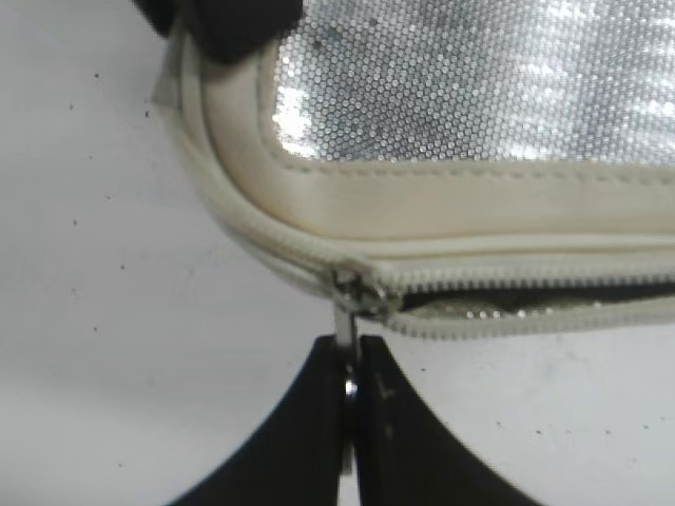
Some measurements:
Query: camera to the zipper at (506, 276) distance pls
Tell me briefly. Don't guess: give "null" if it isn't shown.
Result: Its depth is about 0.095 metres.
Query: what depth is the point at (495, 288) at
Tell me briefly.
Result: 0.096 metres or so.
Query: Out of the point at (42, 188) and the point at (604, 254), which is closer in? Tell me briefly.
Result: The point at (604, 254) is nearer the lens.
